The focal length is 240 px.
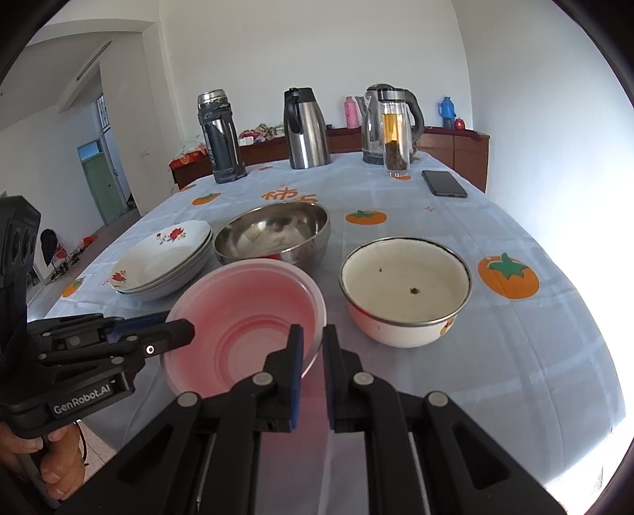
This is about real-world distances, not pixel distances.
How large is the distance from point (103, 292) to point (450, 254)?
0.52 m

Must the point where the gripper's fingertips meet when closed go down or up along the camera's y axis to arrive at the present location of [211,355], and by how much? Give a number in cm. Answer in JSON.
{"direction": "down", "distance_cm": 2.4}

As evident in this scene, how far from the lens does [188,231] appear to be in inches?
14.12

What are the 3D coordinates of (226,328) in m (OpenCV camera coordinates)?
(-0.064, 0.043, 0.174)

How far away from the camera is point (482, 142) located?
1675 millimetres

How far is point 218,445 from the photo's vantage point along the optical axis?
0.158 feet

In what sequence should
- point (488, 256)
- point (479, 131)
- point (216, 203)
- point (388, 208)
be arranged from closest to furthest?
point (488, 256) < point (388, 208) < point (216, 203) < point (479, 131)

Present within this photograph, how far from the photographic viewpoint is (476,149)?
173.5 centimetres

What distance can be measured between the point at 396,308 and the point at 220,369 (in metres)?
0.16

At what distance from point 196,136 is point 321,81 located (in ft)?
5.46

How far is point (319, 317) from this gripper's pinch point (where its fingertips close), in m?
0.01

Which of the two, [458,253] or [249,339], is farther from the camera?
[458,253]

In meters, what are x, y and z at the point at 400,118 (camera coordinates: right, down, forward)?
(0.203, -0.343, 0.439)

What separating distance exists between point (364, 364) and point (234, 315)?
105 millimetres

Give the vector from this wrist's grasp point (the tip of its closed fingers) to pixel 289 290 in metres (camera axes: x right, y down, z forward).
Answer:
(-0.016, -0.023, 0.041)

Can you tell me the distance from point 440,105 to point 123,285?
2909 mm

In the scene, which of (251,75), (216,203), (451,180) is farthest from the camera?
(251,75)

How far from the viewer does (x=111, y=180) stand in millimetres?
4316

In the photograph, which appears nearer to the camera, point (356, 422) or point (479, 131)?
point (356, 422)

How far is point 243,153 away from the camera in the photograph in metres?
2.29

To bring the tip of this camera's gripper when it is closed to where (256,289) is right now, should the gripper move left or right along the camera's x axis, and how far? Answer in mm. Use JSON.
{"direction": "left", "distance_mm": 41}

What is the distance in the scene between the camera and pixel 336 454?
11.8cm

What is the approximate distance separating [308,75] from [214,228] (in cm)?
254.8

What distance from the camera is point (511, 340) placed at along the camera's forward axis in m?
0.15

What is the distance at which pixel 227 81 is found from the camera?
209.3 centimetres

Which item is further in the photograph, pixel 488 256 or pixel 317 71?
pixel 317 71

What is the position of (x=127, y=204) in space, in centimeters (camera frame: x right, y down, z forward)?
(-474.2, -174.1, 483.6)
